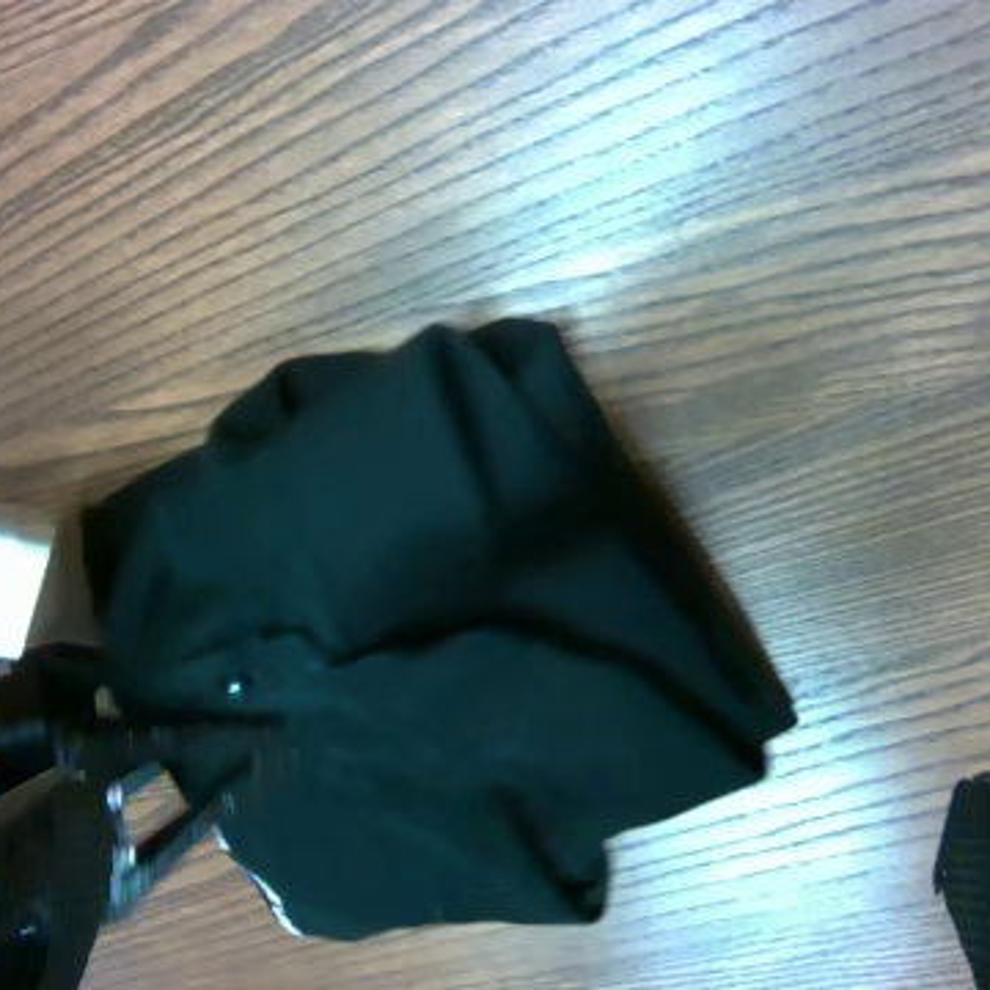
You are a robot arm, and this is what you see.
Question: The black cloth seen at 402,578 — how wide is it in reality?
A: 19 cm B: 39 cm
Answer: A

